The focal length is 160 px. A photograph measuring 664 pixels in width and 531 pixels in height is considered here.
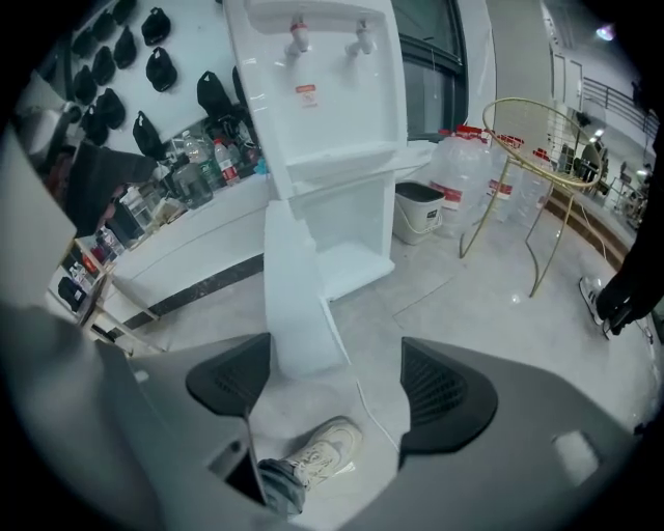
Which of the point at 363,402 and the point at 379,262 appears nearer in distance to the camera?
the point at 363,402

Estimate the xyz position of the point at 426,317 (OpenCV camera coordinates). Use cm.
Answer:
(30.3, 18.0, 45.5)

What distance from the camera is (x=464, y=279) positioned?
0.52 m

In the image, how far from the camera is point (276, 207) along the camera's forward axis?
0.27 m

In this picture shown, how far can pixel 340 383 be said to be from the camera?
0.37 metres

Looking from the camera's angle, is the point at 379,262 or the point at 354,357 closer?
the point at 354,357

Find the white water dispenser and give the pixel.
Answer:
(327,103)

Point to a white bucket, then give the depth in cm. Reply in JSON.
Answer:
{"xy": [418, 207], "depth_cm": 54.8}

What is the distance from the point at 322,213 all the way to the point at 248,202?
287mm

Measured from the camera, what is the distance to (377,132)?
0.27 m

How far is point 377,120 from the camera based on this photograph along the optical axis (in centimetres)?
25.6

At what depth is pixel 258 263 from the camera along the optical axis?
71.0 cm

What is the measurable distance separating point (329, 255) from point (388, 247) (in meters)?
0.23

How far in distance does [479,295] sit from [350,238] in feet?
1.86

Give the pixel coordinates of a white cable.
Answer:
[375, 417]

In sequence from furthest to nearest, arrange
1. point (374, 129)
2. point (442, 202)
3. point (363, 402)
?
point (442, 202) → point (363, 402) → point (374, 129)

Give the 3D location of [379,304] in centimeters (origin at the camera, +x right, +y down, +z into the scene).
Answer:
(15.6, 14.5, 52.4)

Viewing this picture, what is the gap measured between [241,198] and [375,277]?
57.7 cm

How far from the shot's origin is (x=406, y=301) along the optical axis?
51.2 cm

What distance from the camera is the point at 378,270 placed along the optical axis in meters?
0.56

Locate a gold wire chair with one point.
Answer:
(529, 156)
